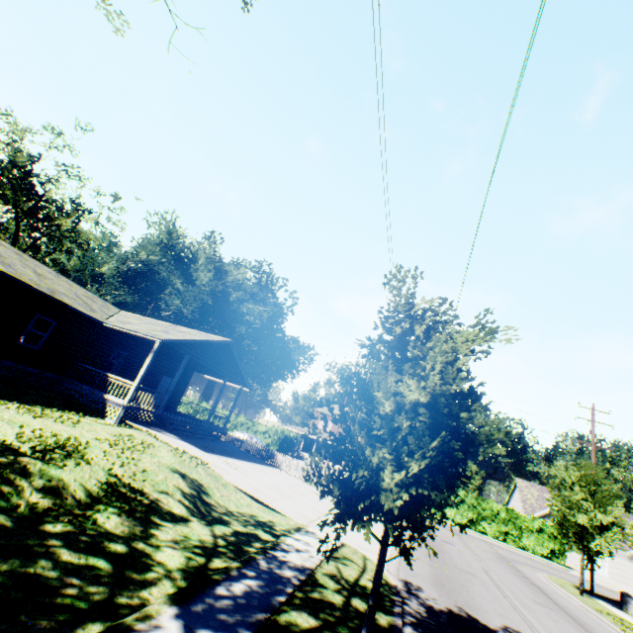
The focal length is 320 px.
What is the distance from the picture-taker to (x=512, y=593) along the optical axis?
12898 millimetres

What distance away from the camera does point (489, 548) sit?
951 inches

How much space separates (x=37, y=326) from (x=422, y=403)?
2388 cm

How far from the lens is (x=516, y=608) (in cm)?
1098

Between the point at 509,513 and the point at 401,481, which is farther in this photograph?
the point at 509,513

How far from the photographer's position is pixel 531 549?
31.5 m

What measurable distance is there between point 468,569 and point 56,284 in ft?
83.7

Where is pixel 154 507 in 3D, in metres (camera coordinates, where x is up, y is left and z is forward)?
(-4.72, 3.99, 7.80)

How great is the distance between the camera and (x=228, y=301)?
69312 mm

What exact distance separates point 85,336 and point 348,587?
1841 centimetres

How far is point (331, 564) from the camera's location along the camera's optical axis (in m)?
8.56

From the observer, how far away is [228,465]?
16.1 metres

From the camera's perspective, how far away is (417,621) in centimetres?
727

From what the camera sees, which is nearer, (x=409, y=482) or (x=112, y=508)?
(x=409, y=482)

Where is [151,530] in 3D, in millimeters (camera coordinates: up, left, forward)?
(-4628, 3559, 6840)

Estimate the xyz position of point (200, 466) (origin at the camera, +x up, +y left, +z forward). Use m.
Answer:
(-5.79, 4.49, 12.23)

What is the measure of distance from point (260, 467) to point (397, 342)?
16.6 metres

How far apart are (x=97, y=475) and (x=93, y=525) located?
189 cm

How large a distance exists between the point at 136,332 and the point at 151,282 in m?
58.5

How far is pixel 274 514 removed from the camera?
1187 cm

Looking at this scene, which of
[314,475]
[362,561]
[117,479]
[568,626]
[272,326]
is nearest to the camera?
[314,475]

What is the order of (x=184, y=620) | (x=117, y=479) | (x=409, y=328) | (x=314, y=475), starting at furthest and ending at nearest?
(x=117, y=479) > (x=409, y=328) > (x=314, y=475) > (x=184, y=620)

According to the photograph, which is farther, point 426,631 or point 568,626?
point 568,626
